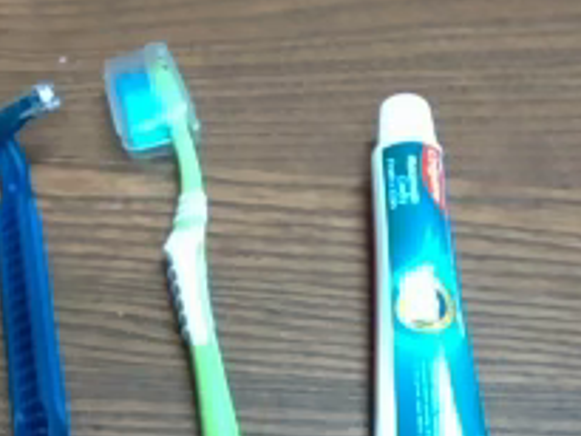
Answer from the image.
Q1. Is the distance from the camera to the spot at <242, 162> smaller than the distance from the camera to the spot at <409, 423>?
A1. no

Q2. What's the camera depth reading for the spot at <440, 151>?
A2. about 29.6 centimetres

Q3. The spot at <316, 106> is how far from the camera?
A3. about 30.3 centimetres

